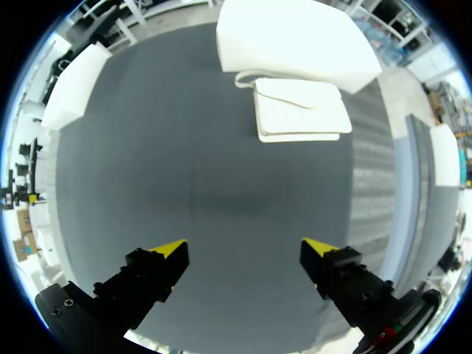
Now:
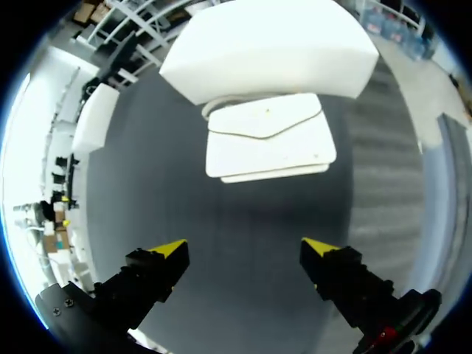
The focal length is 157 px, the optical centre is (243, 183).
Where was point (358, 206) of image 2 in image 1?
[356, 168]
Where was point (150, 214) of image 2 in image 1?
[160, 180]
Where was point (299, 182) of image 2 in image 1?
[318, 146]
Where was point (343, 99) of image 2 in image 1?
[345, 93]
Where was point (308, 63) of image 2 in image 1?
[333, 63]
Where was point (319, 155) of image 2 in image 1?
[340, 128]
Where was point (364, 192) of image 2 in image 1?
[359, 158]
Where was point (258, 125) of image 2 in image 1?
[301, 98]
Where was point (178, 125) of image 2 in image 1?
[201, 86]
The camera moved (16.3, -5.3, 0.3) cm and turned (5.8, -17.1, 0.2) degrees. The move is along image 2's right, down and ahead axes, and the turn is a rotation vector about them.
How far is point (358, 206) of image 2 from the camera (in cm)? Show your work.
Match in image 1: (356, 168)
Lens distortion: too large to triangulate
Depth ≈ 22.3 cm
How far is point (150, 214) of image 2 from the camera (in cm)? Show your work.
Match in image 1: (160, 180)
Lens distortion: too large to triangulate
Depth ≈ 35.8 cm
